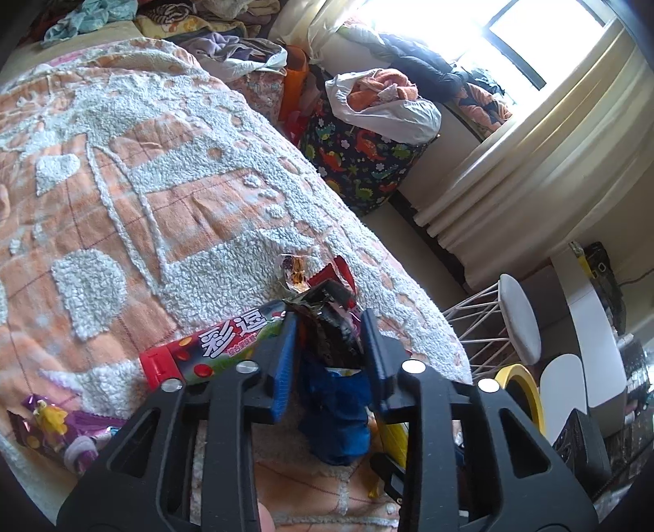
I'm trying to tell which is farther from the camera, the point at [442, 386] or the dark crumpled wrapper @ [331, 327]. Answer: Measured from the camera, the farther of the point at [442, 386] and the dark crumpled wrapper @ [331, 327] is the dark crumpled wrapper @ [331, 327].
I'd like to know the distance between the red-capped candy tube @ [213, 348] and the point at [186, 381]. Use cm. Answer: The distance of the red-capped candy tube @ [213, 348] from the point at [186, 381] is about 2.2 centimeters.
So how far away from us is the red-capped candy tube @ [213, 348] in this picture (cm)? Answer: The distance from the camera to the red-capped candy tube @ [213, 348] comes out to 10.7 centimeters.
